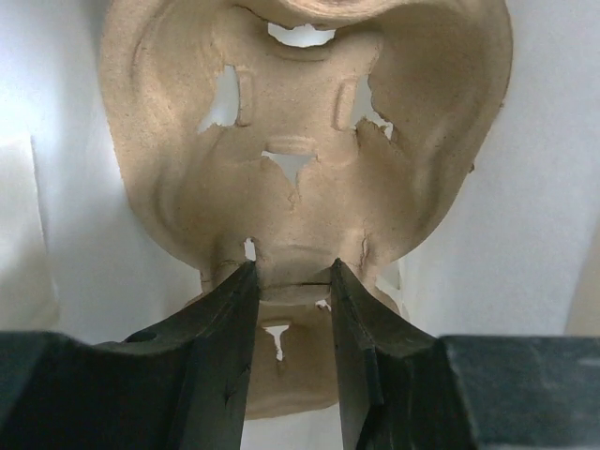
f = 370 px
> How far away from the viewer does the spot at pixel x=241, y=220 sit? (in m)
0.135 metres
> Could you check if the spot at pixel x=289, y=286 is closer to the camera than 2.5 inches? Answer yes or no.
no
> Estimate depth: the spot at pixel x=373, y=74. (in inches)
4.7 inches
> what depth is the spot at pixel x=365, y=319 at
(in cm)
8.7 centimetres
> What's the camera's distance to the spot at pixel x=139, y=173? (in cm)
10.9 centimetres
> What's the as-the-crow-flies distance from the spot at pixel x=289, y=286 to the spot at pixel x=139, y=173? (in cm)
6.5 centimetres
